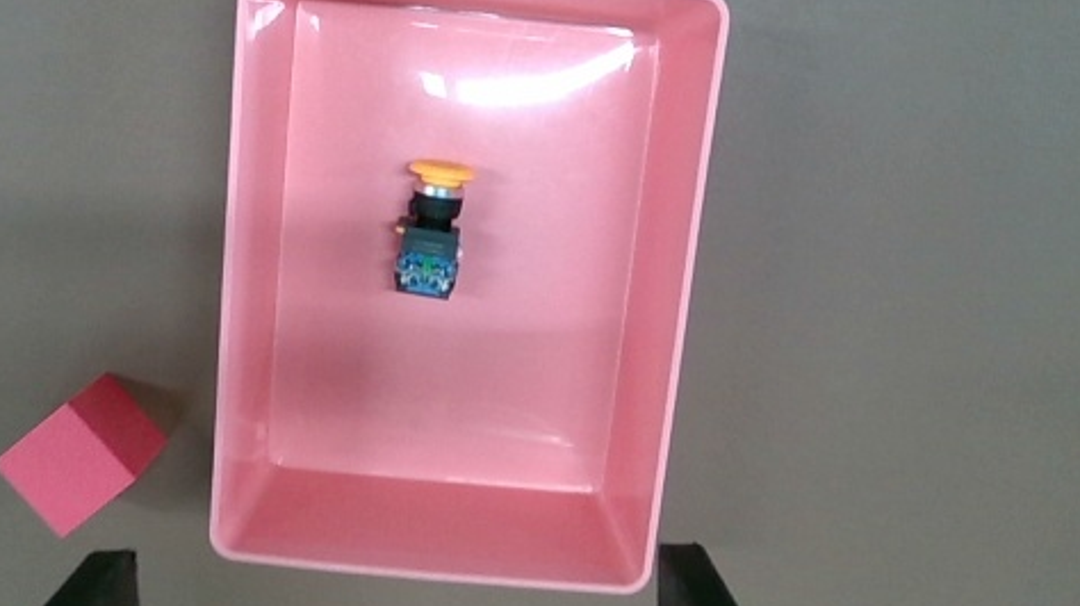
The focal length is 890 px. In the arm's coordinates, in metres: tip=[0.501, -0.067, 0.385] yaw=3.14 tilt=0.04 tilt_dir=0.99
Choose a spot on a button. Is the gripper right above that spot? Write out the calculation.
Button: at (434, 224)
Spot straight below the gripper: (444, 253)
Offset right in the picture ~ -0.006 m
Offset up in the picture ~ 0.017 m
Picture right, in the arm's axes = (cos(yaw), sin(yaw)) = (cos(3.14), sin(3.14)) = (-1.000, 0.002)
Picture up, in the arm's axes = (-sin(yaw), cos(yaw)) = (-0.002, -1.000)
Move = offset right * picture right + offset up * picture up = -0.006 * (-1.000, 0.002) + 0.017 * (-0.002, -1.000) = (0.006, -0.017) m
Goal = tip + move = (0.501, -0.067) + (0.006, -0.017) = (0.507, -0.084) m
Length of the move = sqrt(0.006**2 + (-0.017)**2) = 0.018 m
Lined up (within 0.02 m)? 0.018 < 0.02, so yes
